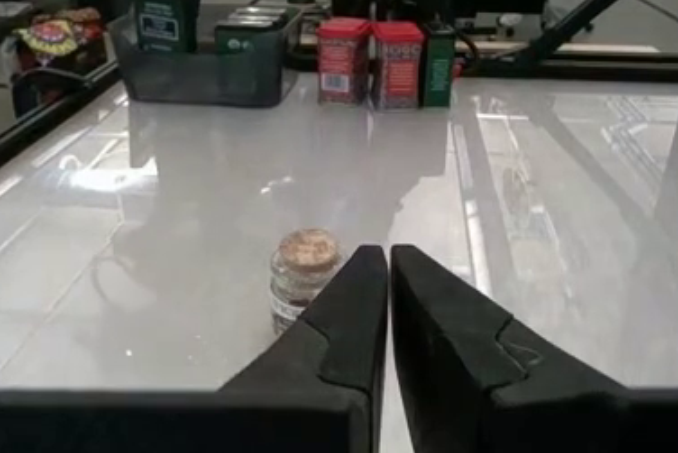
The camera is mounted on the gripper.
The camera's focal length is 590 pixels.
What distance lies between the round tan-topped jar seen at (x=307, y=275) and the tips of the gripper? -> 6.8 in
